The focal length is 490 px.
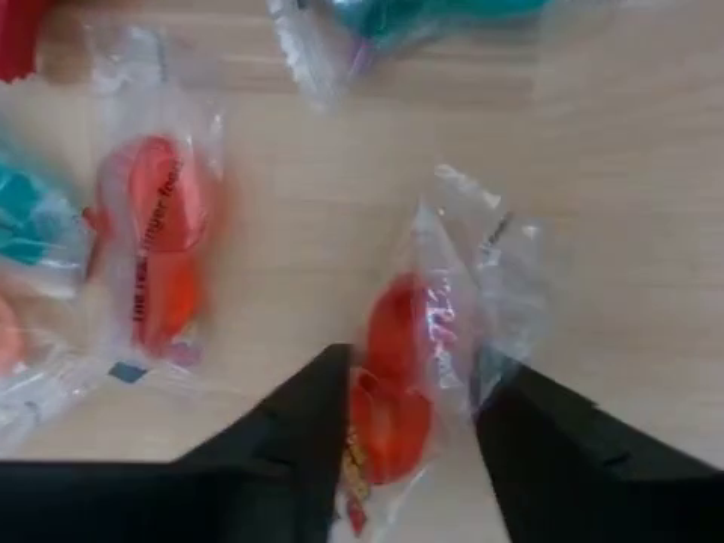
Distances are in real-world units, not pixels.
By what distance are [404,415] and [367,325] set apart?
2.1cm

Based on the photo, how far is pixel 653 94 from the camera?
0.299 feet

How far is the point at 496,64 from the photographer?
9.1cm

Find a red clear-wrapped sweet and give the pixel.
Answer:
(392, 376)

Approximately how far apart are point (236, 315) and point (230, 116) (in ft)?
0.14

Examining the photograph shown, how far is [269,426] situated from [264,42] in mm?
71

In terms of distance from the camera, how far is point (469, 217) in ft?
0.32

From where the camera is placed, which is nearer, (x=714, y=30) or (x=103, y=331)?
(x=714, y=30)

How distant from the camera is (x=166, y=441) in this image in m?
0.13

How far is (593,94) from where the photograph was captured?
92 mm

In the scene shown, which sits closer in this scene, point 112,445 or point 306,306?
point 306,306

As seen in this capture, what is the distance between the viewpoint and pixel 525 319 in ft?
0.33

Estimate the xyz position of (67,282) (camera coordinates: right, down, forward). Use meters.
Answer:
(-0.065, 0.003, 0.108)

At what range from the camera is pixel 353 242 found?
103 mm

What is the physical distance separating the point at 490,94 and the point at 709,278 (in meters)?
0.06

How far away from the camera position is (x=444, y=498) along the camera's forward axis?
0.384 feet

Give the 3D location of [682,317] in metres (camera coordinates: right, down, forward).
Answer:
(0.067, 0.010, 0.101)
